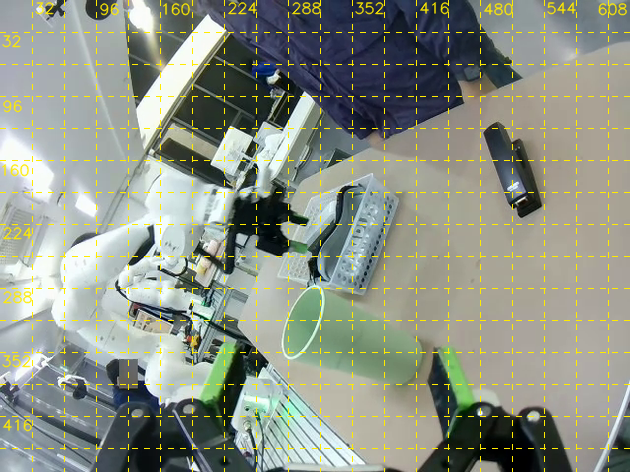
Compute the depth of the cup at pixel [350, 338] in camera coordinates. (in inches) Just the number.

14.4

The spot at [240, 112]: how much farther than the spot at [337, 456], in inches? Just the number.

204.0

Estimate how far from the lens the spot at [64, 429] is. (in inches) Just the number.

108.2

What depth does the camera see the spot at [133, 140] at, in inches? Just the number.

178.2

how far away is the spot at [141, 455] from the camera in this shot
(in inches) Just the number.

3.1

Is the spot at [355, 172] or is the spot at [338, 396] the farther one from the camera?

spot at [355, 172]

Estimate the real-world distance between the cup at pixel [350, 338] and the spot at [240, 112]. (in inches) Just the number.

240.5

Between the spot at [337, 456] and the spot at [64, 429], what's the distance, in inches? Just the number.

148.9

